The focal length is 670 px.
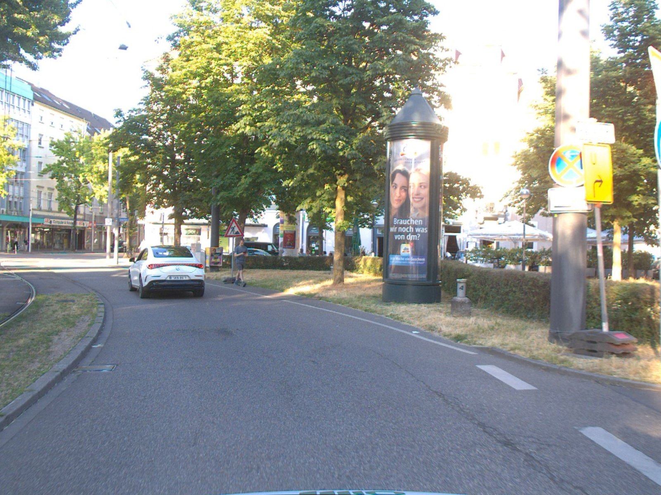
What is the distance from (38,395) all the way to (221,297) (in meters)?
13.0

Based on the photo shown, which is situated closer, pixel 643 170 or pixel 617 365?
pixel 617 365

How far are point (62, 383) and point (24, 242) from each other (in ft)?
257

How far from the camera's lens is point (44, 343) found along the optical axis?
9.98m

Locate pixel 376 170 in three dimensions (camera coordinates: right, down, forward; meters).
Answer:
(1.39, -2.21, 20.03)

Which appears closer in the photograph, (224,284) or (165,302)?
(165,302)

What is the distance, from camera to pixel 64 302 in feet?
55.9

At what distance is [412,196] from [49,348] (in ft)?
32.5

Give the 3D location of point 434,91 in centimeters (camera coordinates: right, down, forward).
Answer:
(307, -438, 1971)

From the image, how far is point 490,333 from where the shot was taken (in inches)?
436

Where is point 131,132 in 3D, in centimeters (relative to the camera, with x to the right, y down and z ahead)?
(-1068, -592, 3567)

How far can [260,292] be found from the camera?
21.4 m

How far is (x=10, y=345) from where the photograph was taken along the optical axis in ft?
32.0

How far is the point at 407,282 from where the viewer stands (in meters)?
16.8

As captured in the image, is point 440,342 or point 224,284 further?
point 224,284

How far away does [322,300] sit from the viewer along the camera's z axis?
18.7 metres

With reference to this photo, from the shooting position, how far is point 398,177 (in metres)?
17.1

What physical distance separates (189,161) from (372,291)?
18257 millimetres

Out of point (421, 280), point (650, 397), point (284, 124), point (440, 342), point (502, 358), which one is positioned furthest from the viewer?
point (284, 124)

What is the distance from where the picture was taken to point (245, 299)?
743 inches

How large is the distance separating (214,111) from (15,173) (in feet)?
160

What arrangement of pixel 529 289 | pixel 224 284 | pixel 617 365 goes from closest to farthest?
pixel 617 365 → pixel 529 289 → pixel 224 284

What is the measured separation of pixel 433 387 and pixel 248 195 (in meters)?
22.2
